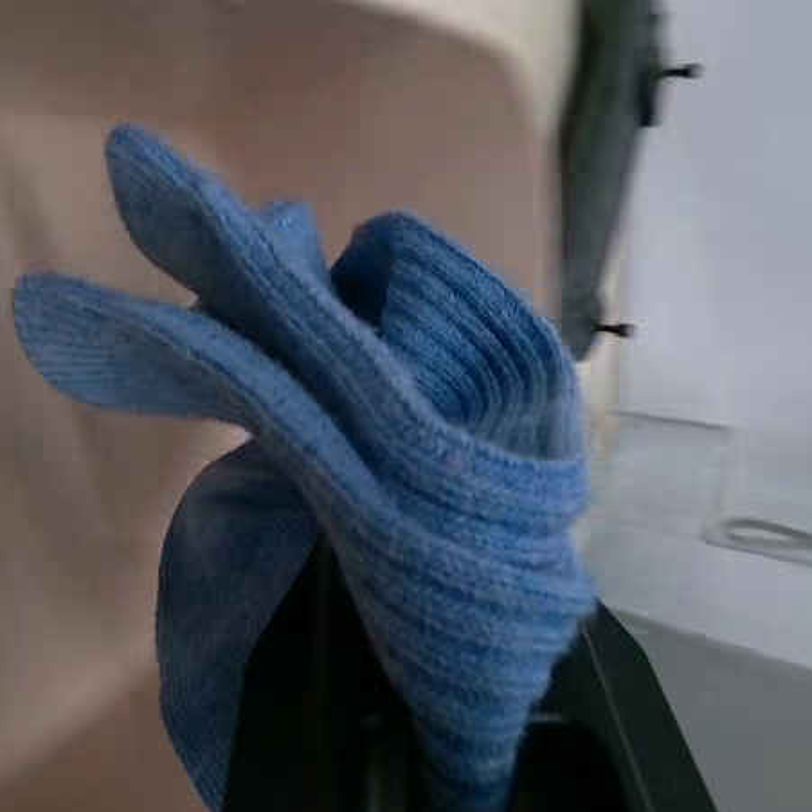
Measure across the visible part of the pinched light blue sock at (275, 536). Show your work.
Real size ≈ 7.7 cm
Edge pixels: (196, 781), (380, 216)
Size in the image = √((380 - 196)² + (781 - 216)²) = 594 px
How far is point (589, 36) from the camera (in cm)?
36.3
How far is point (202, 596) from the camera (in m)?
0.105
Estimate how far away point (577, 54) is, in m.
0.358
